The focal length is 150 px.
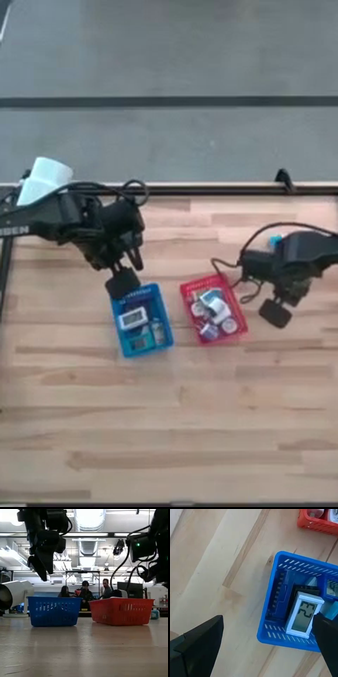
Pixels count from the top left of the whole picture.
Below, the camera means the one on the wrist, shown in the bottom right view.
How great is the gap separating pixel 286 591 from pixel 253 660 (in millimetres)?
133

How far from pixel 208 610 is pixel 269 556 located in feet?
0.41

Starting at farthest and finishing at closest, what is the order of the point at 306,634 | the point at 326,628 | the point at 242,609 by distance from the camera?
the point at 242,609 → the point at 306,634 → the point at 326,628

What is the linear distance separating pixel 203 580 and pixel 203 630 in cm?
16.0

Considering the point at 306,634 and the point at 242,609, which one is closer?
the point at 306,634

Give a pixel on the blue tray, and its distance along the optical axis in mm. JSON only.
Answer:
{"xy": [286, 636], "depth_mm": 209}

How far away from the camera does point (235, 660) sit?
0.795ft

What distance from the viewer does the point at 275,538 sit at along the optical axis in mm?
235

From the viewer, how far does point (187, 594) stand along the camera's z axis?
22.5cm

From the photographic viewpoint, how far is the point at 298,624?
0.705 feet

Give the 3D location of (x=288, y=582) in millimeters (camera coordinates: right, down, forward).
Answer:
(43, -14, 188)

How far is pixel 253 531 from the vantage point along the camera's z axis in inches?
9.05

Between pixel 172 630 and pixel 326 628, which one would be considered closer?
pixel 326 628

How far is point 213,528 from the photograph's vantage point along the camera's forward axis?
222 mm

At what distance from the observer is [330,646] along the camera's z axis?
0.277 feet

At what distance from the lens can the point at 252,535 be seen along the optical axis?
0.23 metres

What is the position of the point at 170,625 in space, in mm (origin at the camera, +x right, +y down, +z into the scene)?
(-125, 49, 225)

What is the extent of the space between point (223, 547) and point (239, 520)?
47 millimetres

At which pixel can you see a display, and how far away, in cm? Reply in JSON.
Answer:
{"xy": [305, 614], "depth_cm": 21.0}
